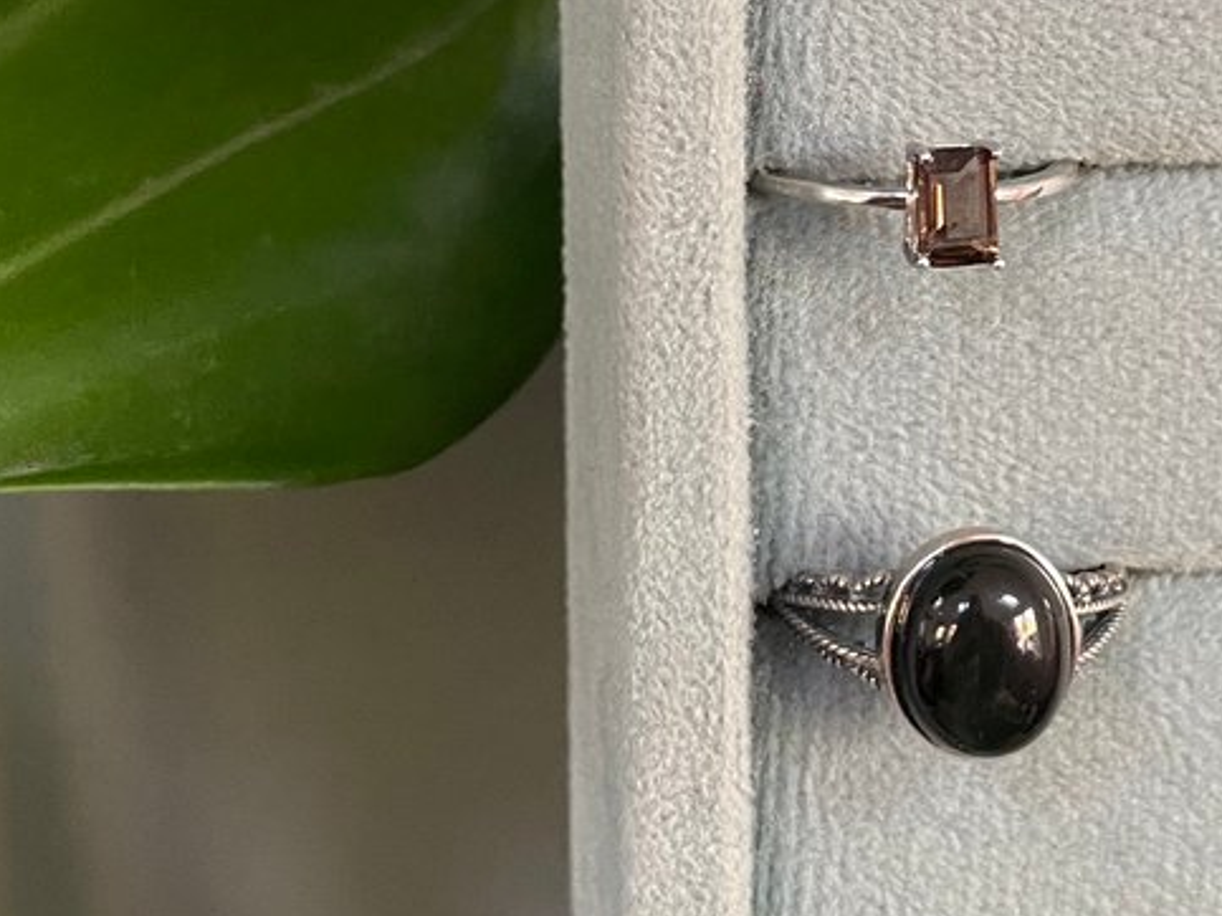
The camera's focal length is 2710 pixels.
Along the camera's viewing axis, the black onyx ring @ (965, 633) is 0.165m out.
